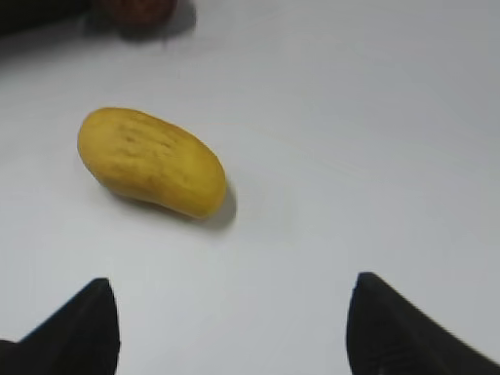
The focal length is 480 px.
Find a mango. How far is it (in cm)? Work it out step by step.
Location: (144, 158)
Edge pixels: (78, 138), (225, 181)
Apparent size = sqrt((225 - 78)^2 + (181 - 138)^2) = 153 px
Physical size: about 10.6 cm
Depth = focal length * physical size / apparent size = 480 * 10.6 / 153 = 33.3 cm
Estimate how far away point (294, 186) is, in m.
0.360
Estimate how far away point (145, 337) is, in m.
0.316
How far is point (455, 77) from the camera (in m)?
0.399
